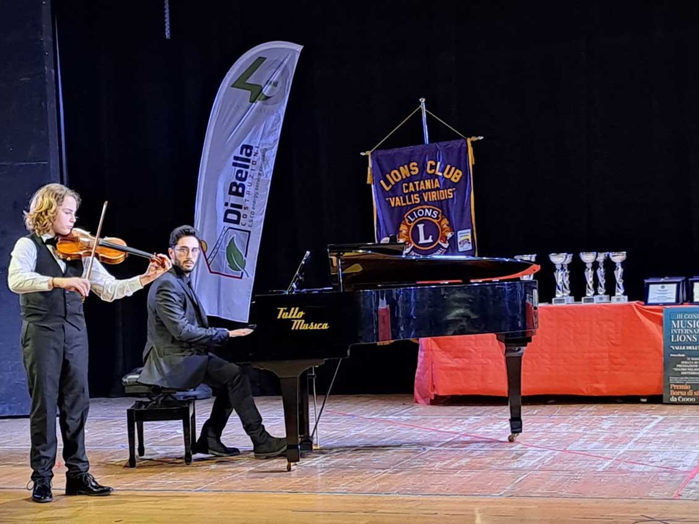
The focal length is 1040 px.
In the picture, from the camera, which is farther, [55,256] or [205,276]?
[205,276]

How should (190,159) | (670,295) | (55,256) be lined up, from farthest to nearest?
1. (190,159)
2. (670,295)
3. (55,256)

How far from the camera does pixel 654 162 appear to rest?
7574 millimetres

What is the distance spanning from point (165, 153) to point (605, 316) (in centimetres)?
394

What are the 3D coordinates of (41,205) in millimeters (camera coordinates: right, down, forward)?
(-1294, -235, 4373)

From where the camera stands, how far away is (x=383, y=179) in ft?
26.6

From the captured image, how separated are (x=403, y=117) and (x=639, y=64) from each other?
1.82 m

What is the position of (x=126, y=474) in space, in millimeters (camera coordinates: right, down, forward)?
(-1097, 1042, 5116)

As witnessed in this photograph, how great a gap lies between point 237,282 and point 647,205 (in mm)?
3148

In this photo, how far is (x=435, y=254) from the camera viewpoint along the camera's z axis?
316 inches

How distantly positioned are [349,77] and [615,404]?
3291mm

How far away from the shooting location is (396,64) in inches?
324

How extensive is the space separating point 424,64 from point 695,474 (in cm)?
456

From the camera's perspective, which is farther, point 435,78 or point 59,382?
point 435,78

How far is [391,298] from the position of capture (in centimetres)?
492

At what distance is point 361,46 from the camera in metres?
8.30

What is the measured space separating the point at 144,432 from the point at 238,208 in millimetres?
2177

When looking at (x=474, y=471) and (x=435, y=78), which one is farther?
(x=435, y=78)

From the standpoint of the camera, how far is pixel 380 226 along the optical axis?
8125mm

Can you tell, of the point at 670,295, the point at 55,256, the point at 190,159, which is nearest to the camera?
the point at 55,256

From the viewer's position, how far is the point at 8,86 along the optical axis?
25.4 ft

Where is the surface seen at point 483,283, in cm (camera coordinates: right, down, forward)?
(67, 11, 520)

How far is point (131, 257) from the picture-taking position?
8943 millimetres
